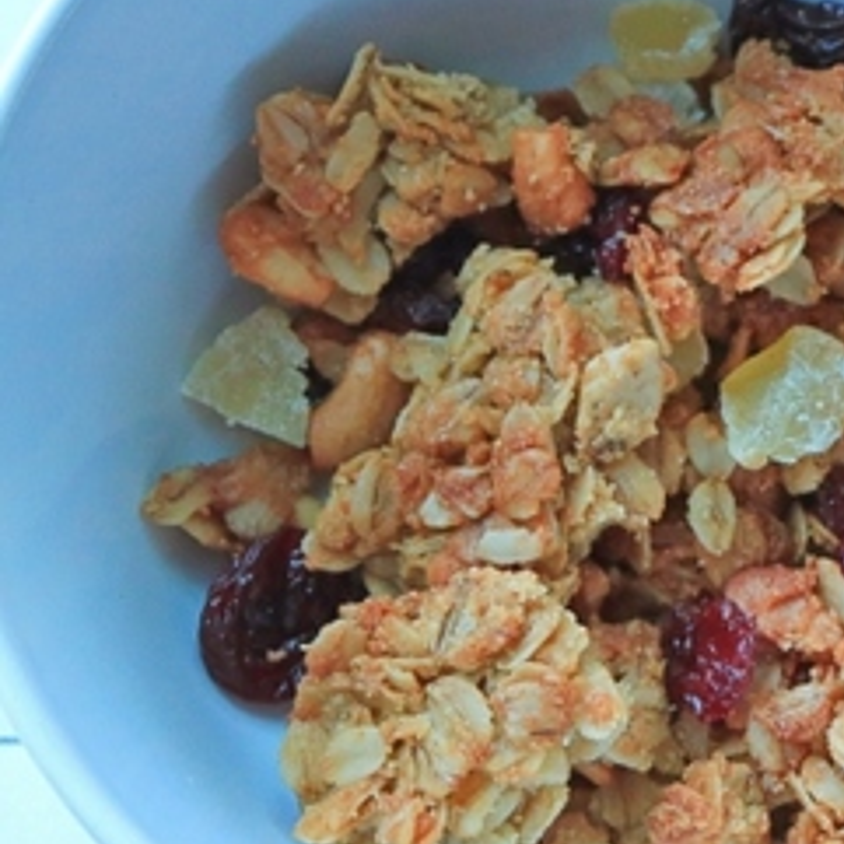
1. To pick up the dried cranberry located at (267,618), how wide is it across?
About 1.0 cm, judging by the image.
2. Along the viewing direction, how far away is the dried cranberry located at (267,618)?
Its depth is about 30.4 cm.
